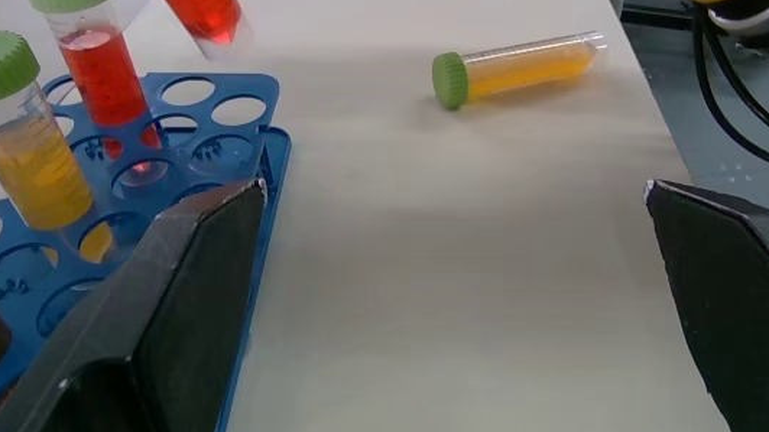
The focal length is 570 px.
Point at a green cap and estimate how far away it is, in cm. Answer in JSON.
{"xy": [450, 81], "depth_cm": 35.9}
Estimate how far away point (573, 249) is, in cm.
28.0
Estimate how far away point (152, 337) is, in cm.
6.0
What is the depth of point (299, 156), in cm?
34.1
